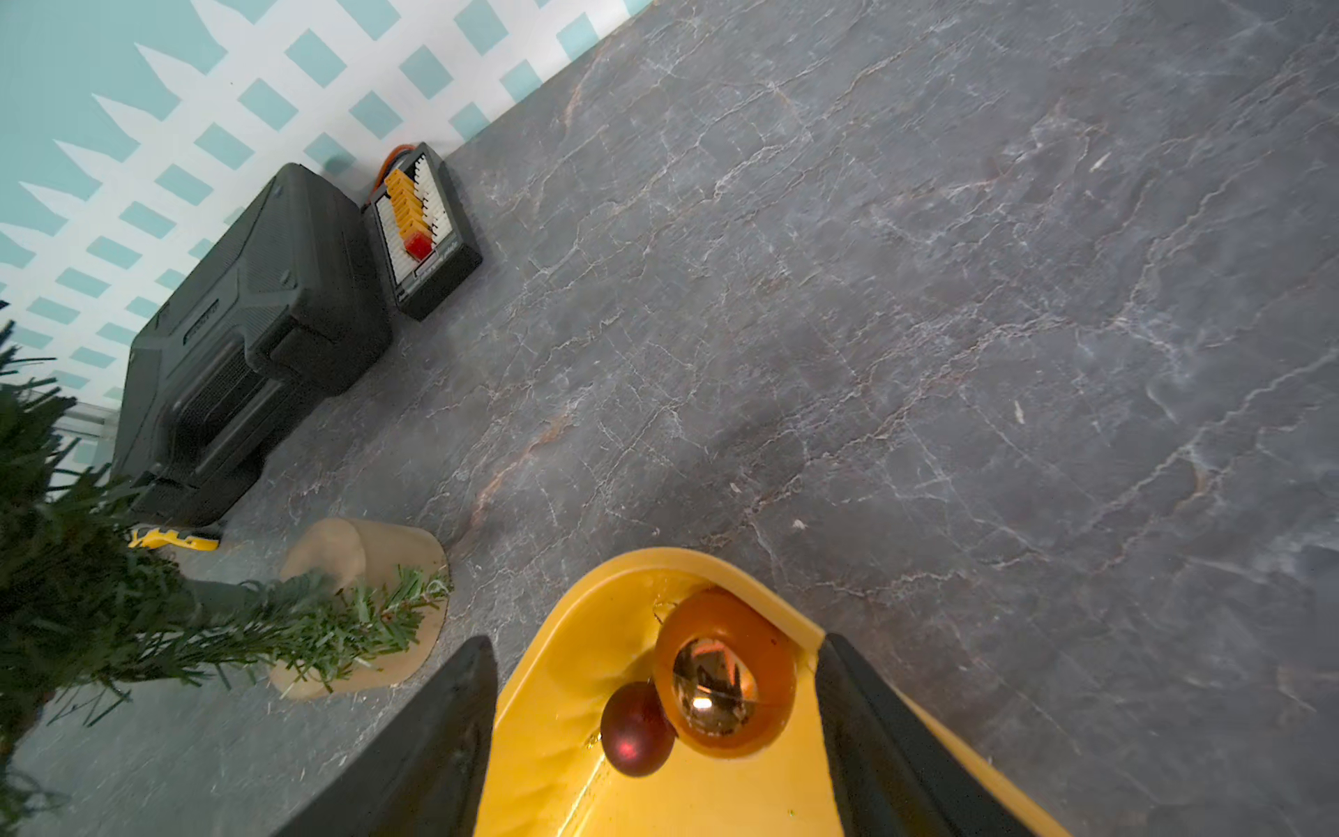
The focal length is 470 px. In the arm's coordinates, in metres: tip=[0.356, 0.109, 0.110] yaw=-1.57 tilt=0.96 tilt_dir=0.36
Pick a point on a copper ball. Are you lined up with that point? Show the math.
Copper ball: pixel (724, 674)
Where the gripper would land if lowered vertically: (749, 657)
Gap right in the image ≈ -0.008 m
Gap up in the image ≈ -0.005 m
Image right, in the arm's axes = (cos(yaw), sin(yaw)) = (cos(-1.57), sin(-1.57)) = (0.001, -1.000)
Image up, in the arm's axes = (-sin(yaw), cos(yaw)) = (1.000, 0.001)
Move = gap right × image right + gap up × image up = -0.008 × (0.001, -1.000) + (-0.005) × (1.000, 0.001) = (-0.005, 0.008) m
New position = tip + move = (0.356, 0.109) + (-0.005, 0.008) = (0.351, 0.117) m
Distance to move = √((-0.005)² + 0.008²) = 0.009 m
Lined up (within 0.02 m)? 0.009 < 0.02, so yes
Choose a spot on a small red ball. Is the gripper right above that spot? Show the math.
Small red ball: pixel (637, 727)
Where the gripper would land if lowered vertically: (749, 657)
Gap right in the image ≈ -0.047 m
Gap up in the image ≈ -0.024 m
Image right, in the arm's axes = (cos(yaw), sin(yaw)) = (cos(-1.57), sin(-1.57)) = (0.001, -1.000)
Image up, in the arm's axes = (-sin(yaw), cos(yaw)) = (1.000, 0.001)
Move = gap right × image right + gap up × image up = -0.047 × (0.001, -1.000) + (-0.024) × (1.000, 0.001) = (-0.024, 0.047) m
New position = tip + move = (0.356, 0.109) + (-0.024, 0.047) = (0.332, 0.156) m
Distance to move = √((-0.024)² + 0.047²) = 0.053 m
Lined up (within 0.02 m)? 0.053 ≥ 0.02, so no
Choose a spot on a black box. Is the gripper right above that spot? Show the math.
Black box: pixel (246, 340)
Where the gripper would land if lowered vertically: (749, 657)
Gap right in the image ≈ -0.324 m
Gap up in the image ≈ 0.169 m
Image right, in the arm's axes = (cos(yaw), sin(yaw)) = (cos(-1.57), sin(-1.57)) = (0.001, -1.000)
Image up, in the arm's axes = (-sin(yaw), cos(yaw)) = (1.000, 0.001)
Move = gap right × image right + gap up × image up = -0.324 × (0.001, -1.000) + 0.169 × (1.000, 0.001) = (0.169, 0.324) m
New position = tip + move = (0.356, 0.109) + (0.169, 0.324) = (0.525, 0.433) m
Distance to move = √(0.169² + 0.324²) = 0.365 m
Lined up (within 0.02 m)? 0.365 ≥ 0.02, so no
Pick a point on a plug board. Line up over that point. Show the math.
Plug board: pixel (424, 229)
Where the gripper would land if lowered vertically: (749, 657)
Gap right in the image ≈ -0.236 m
Gap up in the image ≈ 0.261 m
Image right, in the arm's axes = (cos(yaw), sin(yaw)) = (cos(-1.57), sin(-1.57)) = (0.001, -1.000)
Image up, in the arm's axes = (-sin(yaw), cos(yaw)) = (1.000, 0.001)
Move = gap right × image right + gap up × image up = -0.236 × (0.001, -1.000) + 0.261 × (1.000, 0.001) = (0.261, 0.236) m
New position = tip + move = (0.356, 0.109) + (0.261, 0.236) = (0.617, 0.345) m
Distance to move = √(0.261² + 0.236²) = 0.352 m
Lined up already (within 0.02 m)? 0.352 ≥ 0.02, so no
